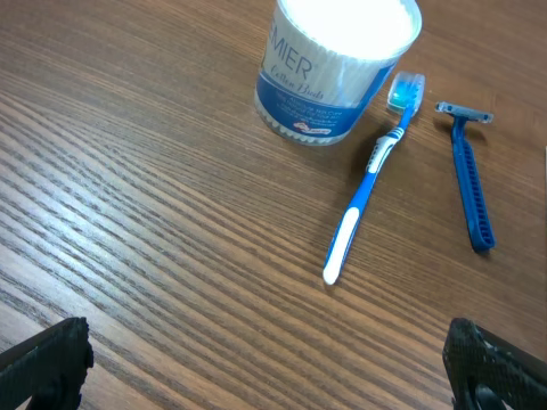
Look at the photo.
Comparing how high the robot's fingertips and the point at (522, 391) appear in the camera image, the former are higher.
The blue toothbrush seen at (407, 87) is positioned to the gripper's right.
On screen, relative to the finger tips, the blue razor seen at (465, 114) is higher.
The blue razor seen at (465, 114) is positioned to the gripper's right.
